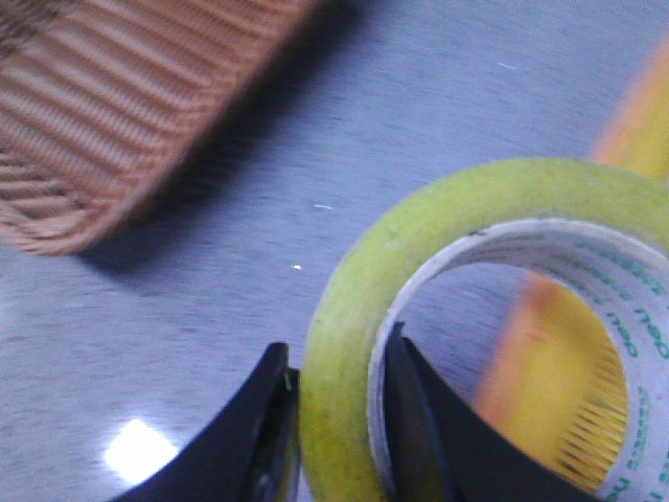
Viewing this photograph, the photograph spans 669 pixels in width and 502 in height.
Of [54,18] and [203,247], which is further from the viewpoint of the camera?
[54,18]

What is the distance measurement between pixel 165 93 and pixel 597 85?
0.302m

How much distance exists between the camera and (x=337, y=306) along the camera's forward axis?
112 mm

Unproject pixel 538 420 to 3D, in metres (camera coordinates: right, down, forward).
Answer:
(0.095, 0.083, 0.237)

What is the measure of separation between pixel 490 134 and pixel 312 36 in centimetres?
15.7

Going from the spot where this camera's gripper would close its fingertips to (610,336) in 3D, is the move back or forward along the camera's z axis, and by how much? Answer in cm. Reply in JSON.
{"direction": "forward", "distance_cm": 4.1}

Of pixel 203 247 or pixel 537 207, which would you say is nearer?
pixel 537 207

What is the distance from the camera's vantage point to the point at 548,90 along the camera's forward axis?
362 mm

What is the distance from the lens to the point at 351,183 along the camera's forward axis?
1.112 ft

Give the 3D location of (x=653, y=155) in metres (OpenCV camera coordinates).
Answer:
(0.176, -0.046, 0.284)

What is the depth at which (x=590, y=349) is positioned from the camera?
253 mm

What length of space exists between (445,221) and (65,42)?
386 mm

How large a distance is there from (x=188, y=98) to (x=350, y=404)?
0.308 m

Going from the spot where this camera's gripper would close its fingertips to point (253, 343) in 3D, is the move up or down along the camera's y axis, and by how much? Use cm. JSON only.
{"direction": "down", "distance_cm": 2.8}

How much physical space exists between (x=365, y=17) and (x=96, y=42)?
205 mm

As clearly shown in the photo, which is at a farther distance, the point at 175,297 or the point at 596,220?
the point at 175,297

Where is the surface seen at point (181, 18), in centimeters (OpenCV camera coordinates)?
(-11.4, -16.9, 39.7)

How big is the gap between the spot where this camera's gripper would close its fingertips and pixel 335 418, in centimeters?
1.3

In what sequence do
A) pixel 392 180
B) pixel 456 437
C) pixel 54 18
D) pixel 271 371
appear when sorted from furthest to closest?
pixel 54 18
pixel 392 180
pixel 271 371
pixel 456 437

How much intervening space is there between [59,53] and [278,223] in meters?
0.220

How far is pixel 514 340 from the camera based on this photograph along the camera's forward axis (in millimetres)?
225

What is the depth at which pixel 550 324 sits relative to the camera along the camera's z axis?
0.242 m

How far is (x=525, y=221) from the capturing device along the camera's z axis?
11.4cm

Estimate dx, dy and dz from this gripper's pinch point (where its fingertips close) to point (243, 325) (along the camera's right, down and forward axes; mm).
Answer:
(-54, 19, 183)

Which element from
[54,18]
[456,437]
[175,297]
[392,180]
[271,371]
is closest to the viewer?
[456,437]

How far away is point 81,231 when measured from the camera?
0.857 feet

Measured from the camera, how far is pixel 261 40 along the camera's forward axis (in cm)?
30.8
